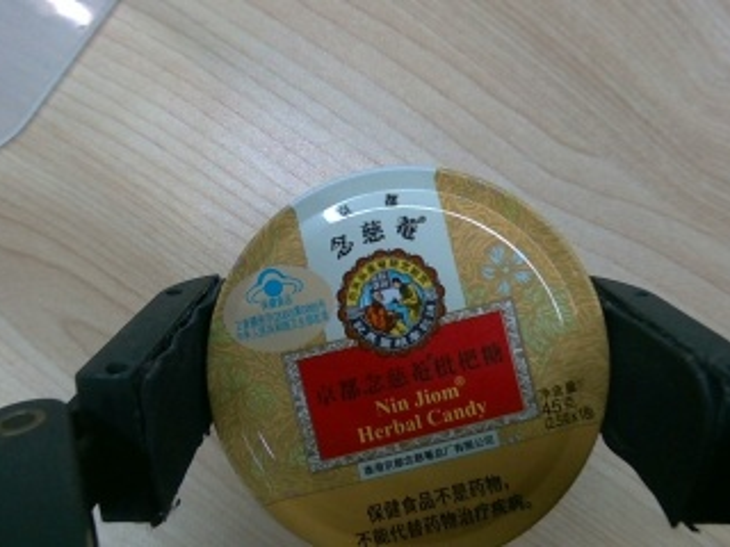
does the spot at pixel <626, 356> sit further than 0.04 m away from the lens
Answer: Yes
whats closer to the camera the spot at pixel <325, 368> or the spot at pixel <208, 500>
Answer in a sentence.
Answer: I'd say the spot at pixel <325, 368>.
How far away does the spot at pixel <138, 301> sit from the point where this was shot? Tell me briefly.
Answer: About 0.141 m.
